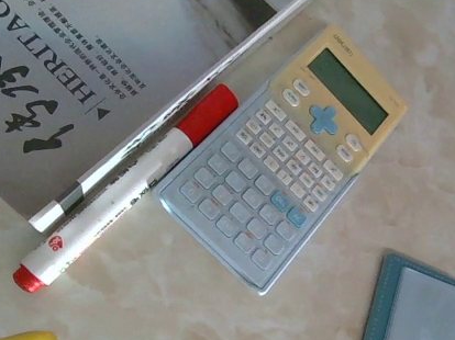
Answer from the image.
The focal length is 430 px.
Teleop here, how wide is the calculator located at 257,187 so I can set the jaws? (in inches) Around 3.1 inches
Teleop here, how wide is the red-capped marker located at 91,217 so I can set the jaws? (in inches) Around 0.6 inches
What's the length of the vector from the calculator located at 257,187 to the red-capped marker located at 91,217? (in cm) Around 8.6 centimeters
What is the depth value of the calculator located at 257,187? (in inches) Around 9.4 inches
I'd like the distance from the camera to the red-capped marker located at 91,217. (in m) Around 0.206 meters
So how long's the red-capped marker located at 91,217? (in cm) Around 14.4 centimeters
